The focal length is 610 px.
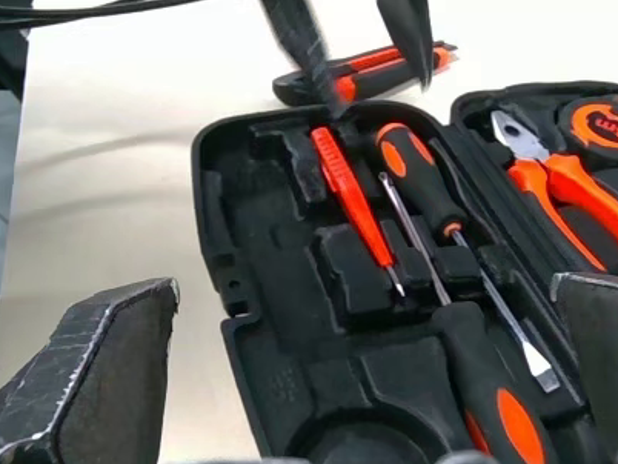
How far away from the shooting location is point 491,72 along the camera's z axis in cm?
43.6

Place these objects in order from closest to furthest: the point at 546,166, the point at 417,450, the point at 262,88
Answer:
the point at 417,450, the point at 546,166, the point at 262,88

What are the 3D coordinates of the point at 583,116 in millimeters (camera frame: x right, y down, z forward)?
(163, -69, 362)

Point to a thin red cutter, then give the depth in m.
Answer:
(349, 206), 0.295 m

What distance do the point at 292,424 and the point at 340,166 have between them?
14.9cm

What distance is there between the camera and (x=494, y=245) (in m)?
0.280

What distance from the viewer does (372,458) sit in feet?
0.656

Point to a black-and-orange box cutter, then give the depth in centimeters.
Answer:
(371,66), 42.5 centimeters

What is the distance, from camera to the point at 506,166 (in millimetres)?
329

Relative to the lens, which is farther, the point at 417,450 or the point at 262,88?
the point at 262,88

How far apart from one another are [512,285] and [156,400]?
8.37 inches

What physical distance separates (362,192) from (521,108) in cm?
13.2

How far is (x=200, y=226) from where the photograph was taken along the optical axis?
27.1cm

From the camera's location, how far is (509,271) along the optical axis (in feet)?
0.880

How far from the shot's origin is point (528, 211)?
29.2 cm

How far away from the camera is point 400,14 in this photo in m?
0.316

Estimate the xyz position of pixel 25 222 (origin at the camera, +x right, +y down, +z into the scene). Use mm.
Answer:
(-139, -5, 303)

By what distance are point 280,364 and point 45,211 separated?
0.525 ft

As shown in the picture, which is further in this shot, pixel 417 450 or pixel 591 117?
pixel 591 117
